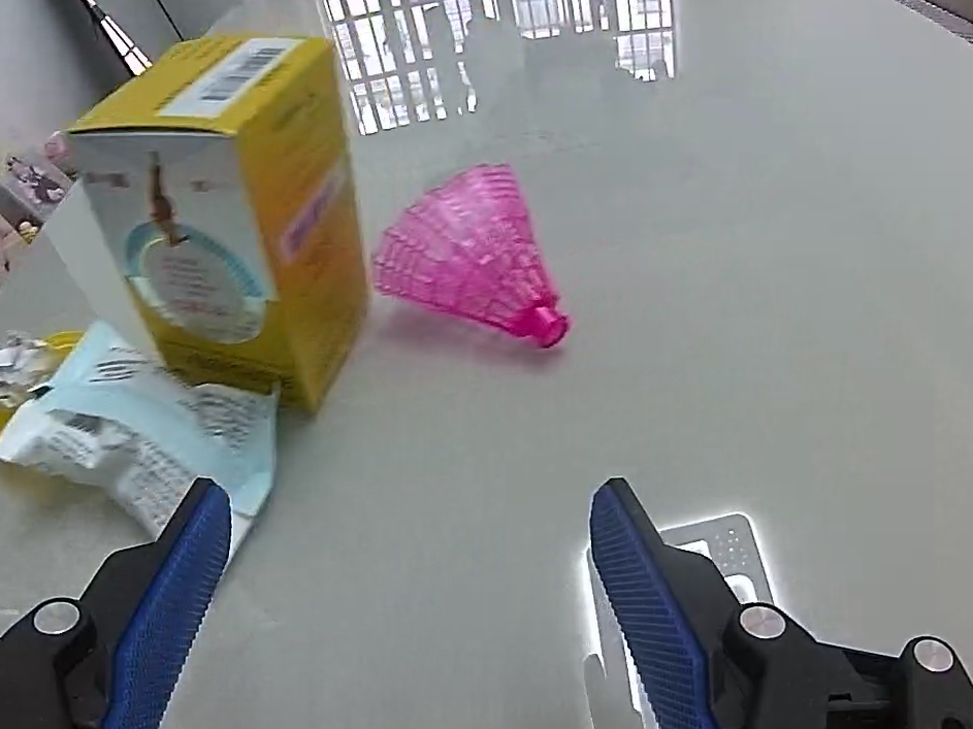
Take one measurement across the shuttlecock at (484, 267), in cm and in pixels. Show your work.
Physical size ≈ 5.6 cm
Endpoints: (397, 300), (539, 247)
Size in the image = sqrt((539 - 397)^2 + (300 - 247)^2) = 152 px
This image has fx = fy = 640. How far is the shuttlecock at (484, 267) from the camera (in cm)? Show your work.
Depth = focal length * physical size / size in the image = 640 * 5.6 / 152 = 23.6 cm
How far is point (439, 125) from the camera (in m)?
0.379
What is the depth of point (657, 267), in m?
0.244
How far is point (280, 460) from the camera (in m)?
0.217
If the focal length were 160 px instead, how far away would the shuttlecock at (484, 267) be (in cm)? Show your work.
Depth = focal length * physical size / size in the image = 160 * 5.6 / 152 = 5.9 cm
